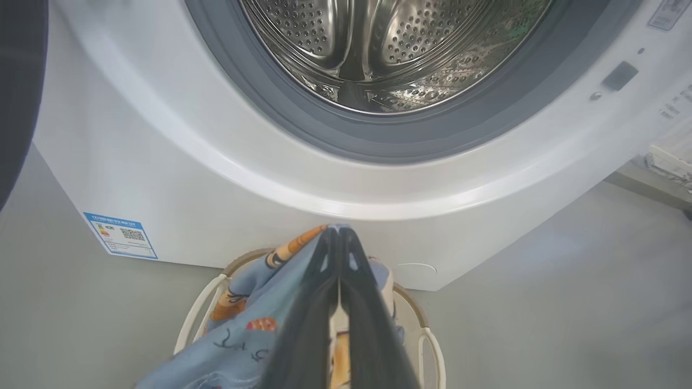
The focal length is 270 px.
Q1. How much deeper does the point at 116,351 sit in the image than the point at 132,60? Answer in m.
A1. 0.137

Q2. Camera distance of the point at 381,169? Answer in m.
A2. 0.307

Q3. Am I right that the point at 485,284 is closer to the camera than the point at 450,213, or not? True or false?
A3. false

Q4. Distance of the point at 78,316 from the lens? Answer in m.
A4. 0.341

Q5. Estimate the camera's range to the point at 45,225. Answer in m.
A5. 0.392

